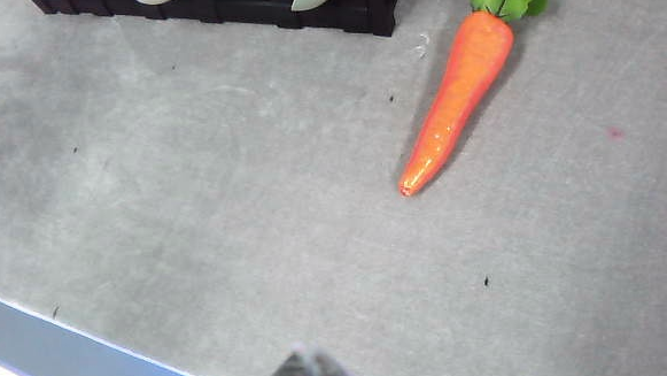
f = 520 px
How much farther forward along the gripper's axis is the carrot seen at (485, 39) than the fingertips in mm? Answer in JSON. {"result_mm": 276}
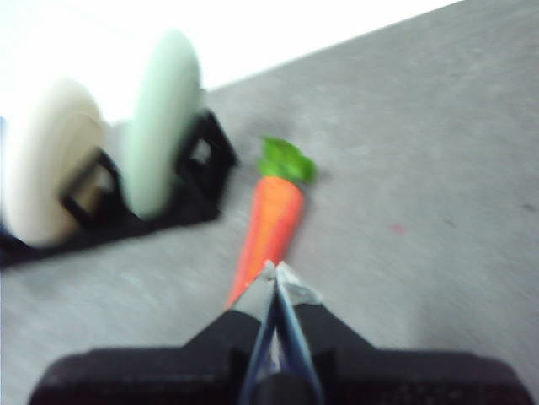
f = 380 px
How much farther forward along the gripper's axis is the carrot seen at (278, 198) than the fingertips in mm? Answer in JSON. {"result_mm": 195}
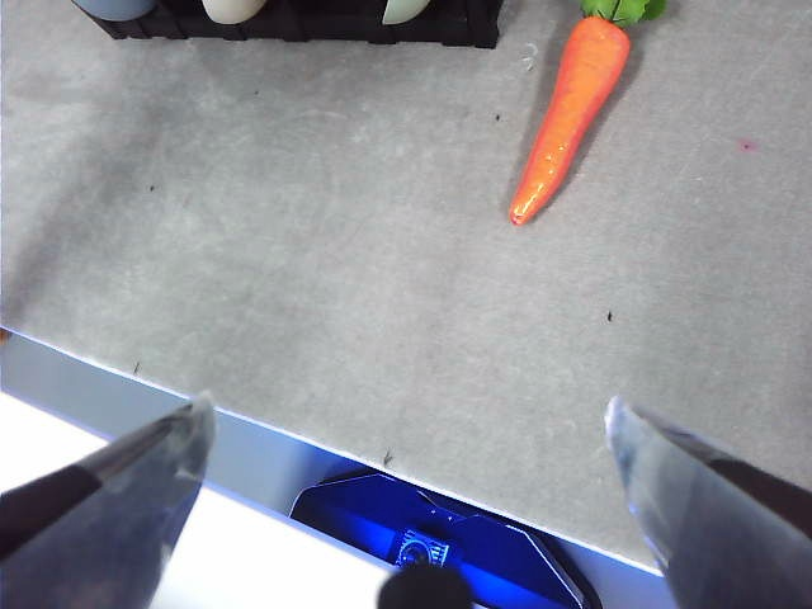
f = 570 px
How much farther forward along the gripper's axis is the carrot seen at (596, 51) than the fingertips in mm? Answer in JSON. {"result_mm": 274}
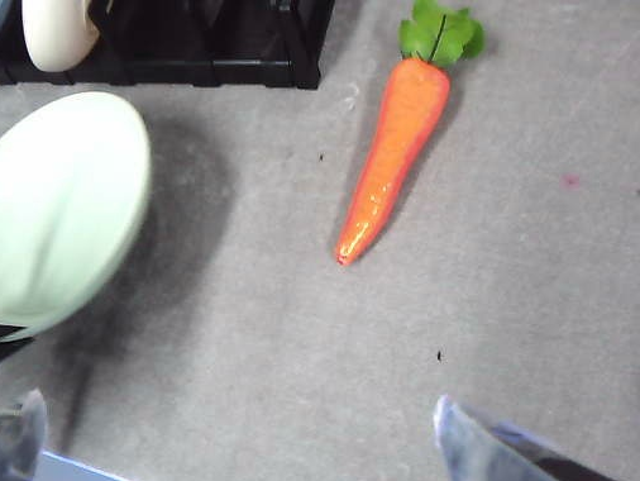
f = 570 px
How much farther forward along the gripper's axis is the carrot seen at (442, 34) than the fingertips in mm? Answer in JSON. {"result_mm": 282}
